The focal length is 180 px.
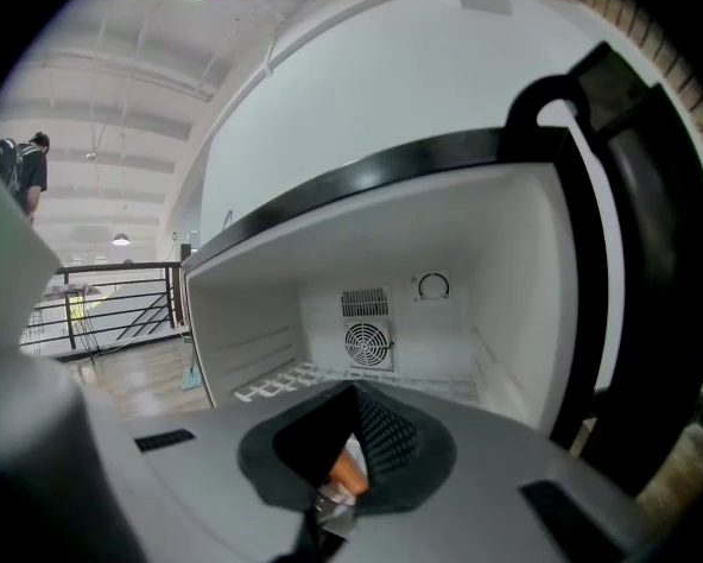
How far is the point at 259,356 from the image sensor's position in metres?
0.297

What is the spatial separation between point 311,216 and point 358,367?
0.291 metres

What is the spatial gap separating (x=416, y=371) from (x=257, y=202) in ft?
3.059

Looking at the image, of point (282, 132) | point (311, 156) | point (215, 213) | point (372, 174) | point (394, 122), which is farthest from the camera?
point (215, 213)

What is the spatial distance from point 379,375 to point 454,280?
0.202m

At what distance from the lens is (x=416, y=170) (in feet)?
0.233

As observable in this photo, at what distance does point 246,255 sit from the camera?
0.145 meters

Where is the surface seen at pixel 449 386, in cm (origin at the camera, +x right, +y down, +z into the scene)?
(14.2, 15.2, 21.6)

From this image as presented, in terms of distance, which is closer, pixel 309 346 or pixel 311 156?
pixel 309 346

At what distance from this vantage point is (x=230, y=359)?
245 millimetres

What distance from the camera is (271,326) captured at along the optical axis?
33.2cm

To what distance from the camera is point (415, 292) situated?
0.864 ft

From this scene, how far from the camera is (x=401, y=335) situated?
27.3 centimetres

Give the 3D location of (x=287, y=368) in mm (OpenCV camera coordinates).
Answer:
(-136, 185, 346)

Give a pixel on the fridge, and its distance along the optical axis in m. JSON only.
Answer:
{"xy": [249, 310], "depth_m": 0.296}

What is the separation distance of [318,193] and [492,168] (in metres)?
0.087

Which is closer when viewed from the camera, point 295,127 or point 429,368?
point 429,368

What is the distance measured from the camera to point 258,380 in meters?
0.274
